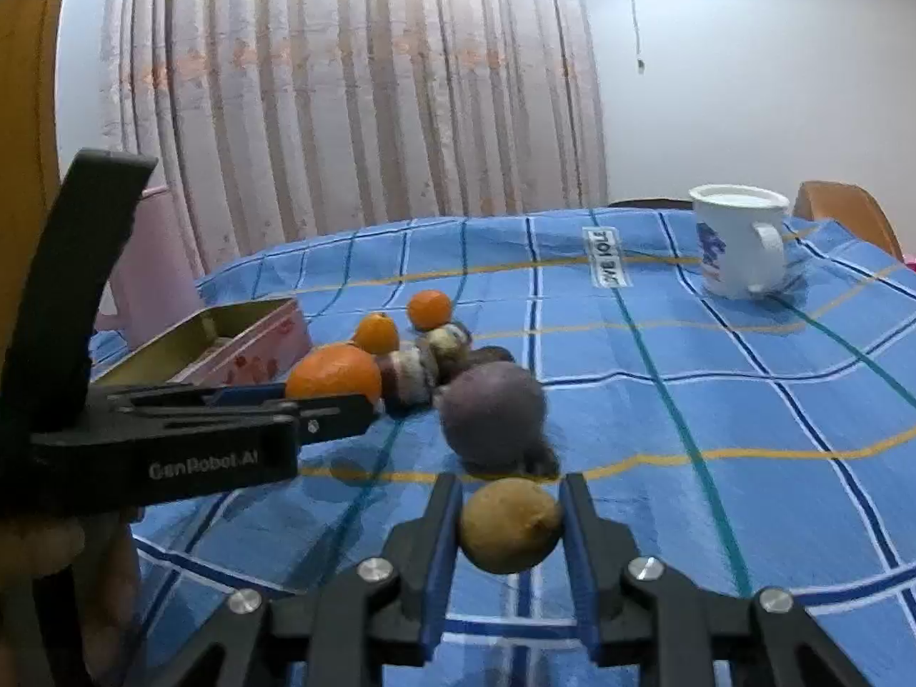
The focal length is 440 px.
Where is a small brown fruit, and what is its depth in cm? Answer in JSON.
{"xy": [509, 525], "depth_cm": 10.0}
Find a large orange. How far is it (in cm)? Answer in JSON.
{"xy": [339, 367], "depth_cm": 18.7}
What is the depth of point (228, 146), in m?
0.955
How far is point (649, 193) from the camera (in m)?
2.429
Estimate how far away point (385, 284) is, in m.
0.486
